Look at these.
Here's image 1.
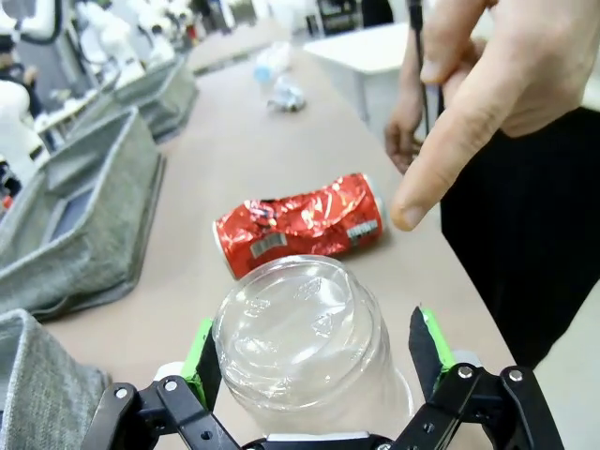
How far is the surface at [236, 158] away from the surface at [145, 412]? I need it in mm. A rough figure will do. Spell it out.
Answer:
Three hundred seventy-eight millimetres
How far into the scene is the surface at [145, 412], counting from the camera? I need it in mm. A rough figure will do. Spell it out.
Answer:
Eighty-seven millimetres
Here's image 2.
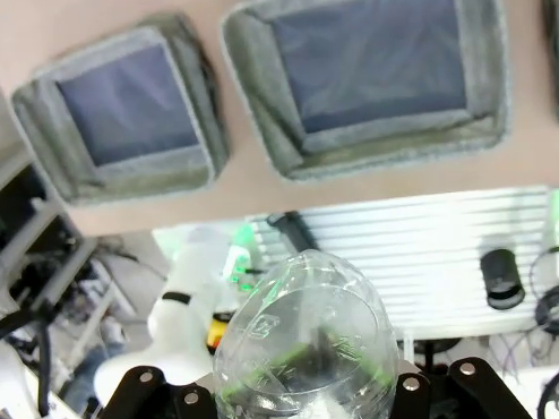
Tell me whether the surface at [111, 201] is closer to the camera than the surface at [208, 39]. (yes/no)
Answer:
No
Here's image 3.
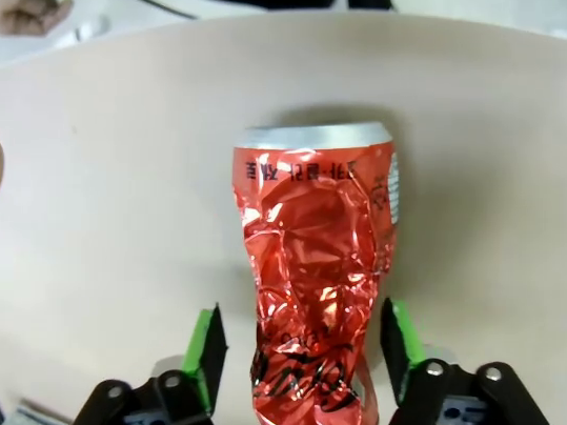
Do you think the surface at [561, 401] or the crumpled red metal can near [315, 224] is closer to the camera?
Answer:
The crumpled red metal can near [315, 224]
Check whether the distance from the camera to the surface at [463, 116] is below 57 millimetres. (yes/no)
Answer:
No
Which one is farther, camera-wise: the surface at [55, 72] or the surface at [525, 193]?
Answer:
The surface at [55, 72]
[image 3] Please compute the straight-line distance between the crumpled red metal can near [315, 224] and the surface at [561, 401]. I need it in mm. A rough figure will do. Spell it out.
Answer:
One hundred sixty-nine millimetres
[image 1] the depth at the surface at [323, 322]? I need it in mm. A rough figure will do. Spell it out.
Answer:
One hundred twenty-one millimetres
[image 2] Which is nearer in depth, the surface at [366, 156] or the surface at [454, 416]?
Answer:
The surface at [454, 416]
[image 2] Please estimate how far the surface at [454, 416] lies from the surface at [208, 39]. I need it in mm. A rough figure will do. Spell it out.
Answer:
Four hundred ninety-nine millimetres
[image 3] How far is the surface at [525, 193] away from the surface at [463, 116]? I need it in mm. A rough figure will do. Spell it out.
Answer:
Forty millimetres
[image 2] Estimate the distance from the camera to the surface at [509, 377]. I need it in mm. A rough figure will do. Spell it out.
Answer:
Eight hundred forty millimetres
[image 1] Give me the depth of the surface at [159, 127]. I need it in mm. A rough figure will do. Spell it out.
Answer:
Five hundred thirty-nine millimetres
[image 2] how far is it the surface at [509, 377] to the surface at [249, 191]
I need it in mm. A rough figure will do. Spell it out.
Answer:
Seven hundred sixty-eight millimetres
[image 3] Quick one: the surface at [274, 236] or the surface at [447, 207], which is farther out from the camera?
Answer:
The surface at [447, 207]
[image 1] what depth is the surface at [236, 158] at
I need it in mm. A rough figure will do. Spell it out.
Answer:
Four hundred thirty-three millimetres
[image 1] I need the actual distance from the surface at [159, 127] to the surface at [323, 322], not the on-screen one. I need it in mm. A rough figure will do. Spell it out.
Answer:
Five hundred thirty millimetres
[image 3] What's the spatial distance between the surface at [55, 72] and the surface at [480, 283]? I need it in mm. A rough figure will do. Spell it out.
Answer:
Two hundred thirty-four millimetres
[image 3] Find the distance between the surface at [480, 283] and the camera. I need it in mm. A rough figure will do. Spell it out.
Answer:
One hundred forty-six millimetres
